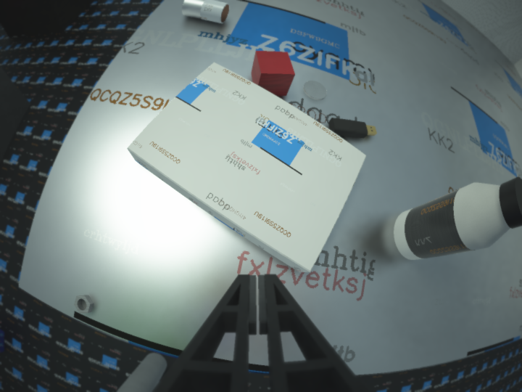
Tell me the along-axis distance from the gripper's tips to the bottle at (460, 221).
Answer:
3 centimeters.
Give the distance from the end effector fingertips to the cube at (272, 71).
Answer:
17 centimeters.
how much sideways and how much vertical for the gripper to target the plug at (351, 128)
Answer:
9 centimeters to the right, 6 centimeters up.
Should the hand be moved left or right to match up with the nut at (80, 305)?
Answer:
Left.
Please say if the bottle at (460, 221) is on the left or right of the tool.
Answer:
Right.
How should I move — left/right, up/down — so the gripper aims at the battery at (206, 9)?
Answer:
6 centimeters to the left, 20 centimeters up.
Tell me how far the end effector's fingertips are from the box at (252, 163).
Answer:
9 centimeters.
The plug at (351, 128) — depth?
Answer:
21 centimeters.
